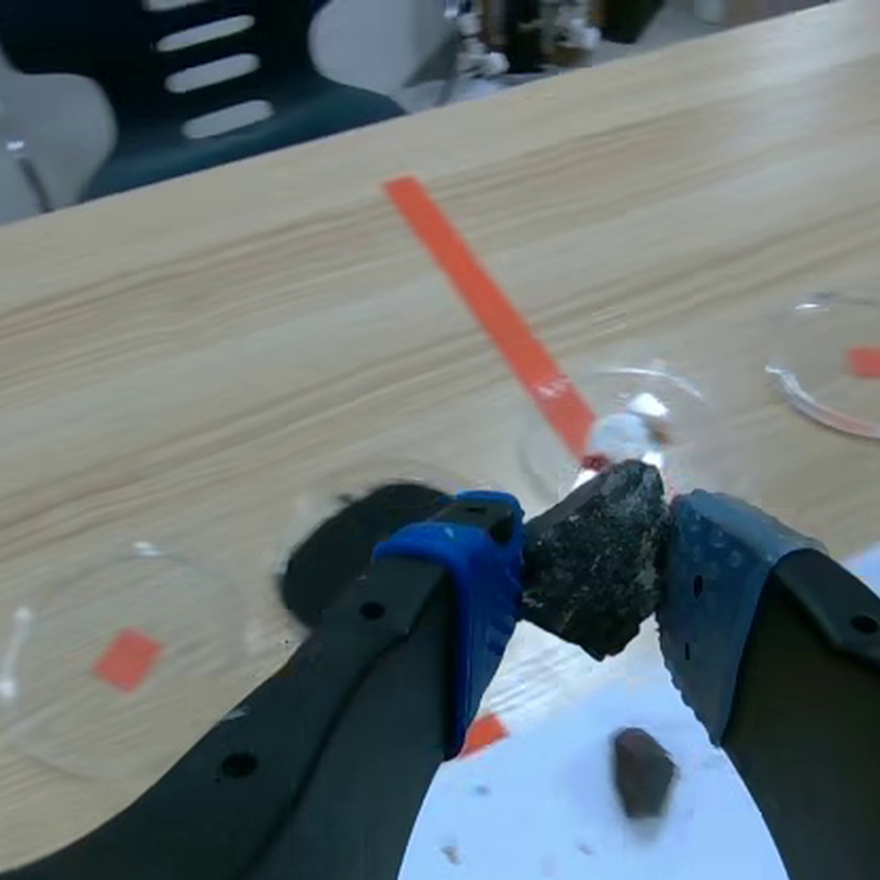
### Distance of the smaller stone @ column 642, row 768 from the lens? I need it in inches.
10.2 in, roughly.

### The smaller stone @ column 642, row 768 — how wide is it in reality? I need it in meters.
About 0.020 m, judging by the image.

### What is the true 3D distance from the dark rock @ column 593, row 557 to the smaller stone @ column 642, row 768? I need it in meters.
Just about 0.134 m.

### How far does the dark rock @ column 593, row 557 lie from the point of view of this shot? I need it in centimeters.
The dark rock @ column 593, row 557 sits about 14.8 cm away.

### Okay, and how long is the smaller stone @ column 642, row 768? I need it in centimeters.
Estimated 2.9 cm.

